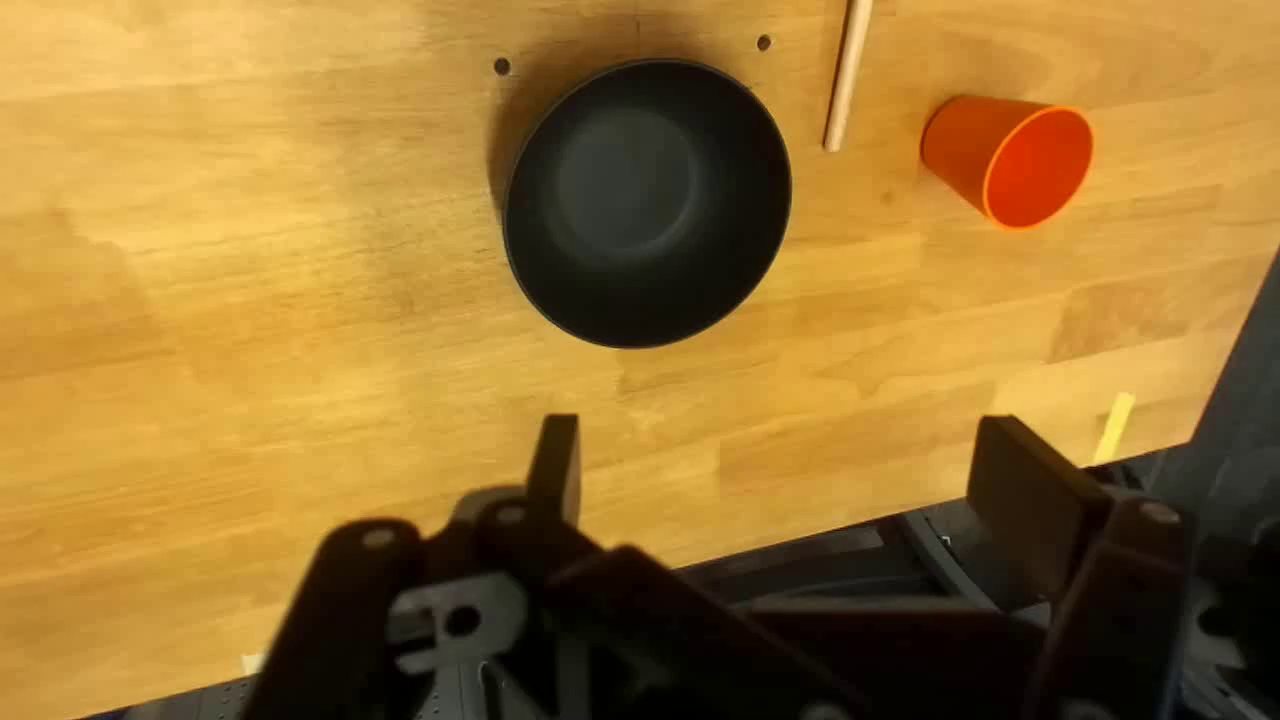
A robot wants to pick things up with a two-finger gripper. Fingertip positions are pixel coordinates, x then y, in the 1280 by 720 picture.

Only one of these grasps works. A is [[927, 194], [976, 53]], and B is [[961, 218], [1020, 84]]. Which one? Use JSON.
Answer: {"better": "B", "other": "misses"}

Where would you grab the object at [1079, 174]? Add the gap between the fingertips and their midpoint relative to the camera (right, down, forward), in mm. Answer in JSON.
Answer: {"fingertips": [[980, 225], [1056, 95]], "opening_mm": 90, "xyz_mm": [247, -133, 486]}

